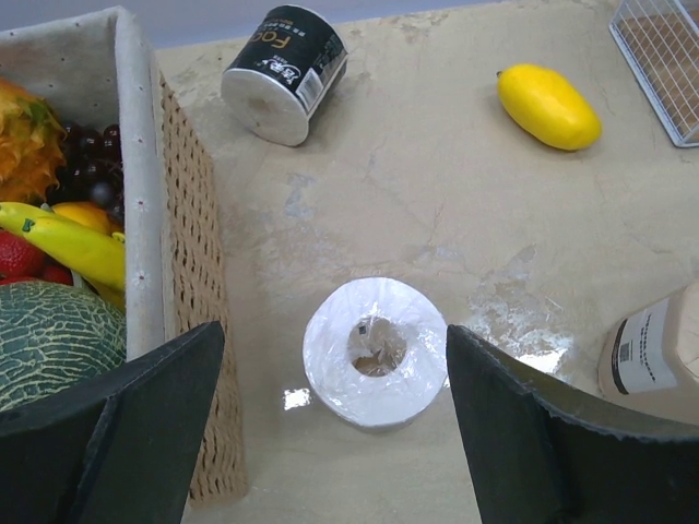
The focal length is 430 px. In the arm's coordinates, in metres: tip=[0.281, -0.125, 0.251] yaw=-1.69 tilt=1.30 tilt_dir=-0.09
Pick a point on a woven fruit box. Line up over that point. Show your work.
Woven fruit box: pixel (91, 64)
Spot straight below the gripper: (356, 397)
Gap right in the image: about -0.212 m
Gap up in the image: about 0.251 m
Image right, in the arm's axes = (cos(yaw), sin(yaw)) = (cos(-1.69), sin(-1.69)) = (-0.119, -0.993)
Image up, in the arm's axes = (-sin(yaw), cos(yaw)) = (0.993, -0.119)
Move = gap right * image right + gap up * image up = -0.212 * (-0.119, -0.993) + 0.251 * (0.993, -0.119) = (0.274, 0.181) m
Goal = tip + move = (0.281, -0.125) + (0.274, 0.181) = (0.555, 0.056) m
Length of the move = sqrt(0.274^2 + 0.181^2) = 0.328 m
Lined up before the move (within 0.02 m)? 0.328 >= 0.02, so no
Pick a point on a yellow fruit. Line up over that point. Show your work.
Yellow fruit: pixel (537, 97)
Spot straight below the gripper: (356, 397)
Gap right in the image: about 0.182 m
Gap up in the image: about 0.299 m
Image right, in the arm's axes = (cos(yaw), sin(yaw)) = (cos(-1.69), sin(-1.69)) = (-0.119, -0.993)
Image up, in the arm's axes = (-sin(yaw), cos(yaw)) = (0.993, -0.119)
Move = gap right * image right + gap up * image up = 0.182 * (-0.119, -0.993) + 0.299 * (0.993, -0.119) = (0.275, -0.216) m
Goal = tip + move = (0.281, -0.125) + (0.275, -0.216) = (0.556, -0.341) m
Length of the move = sqrt(0.275^2 + (-0.216)^2) = 0.350 m
Lined up before the move (within 0.02 m)? 0.350 >= 0.02, so no
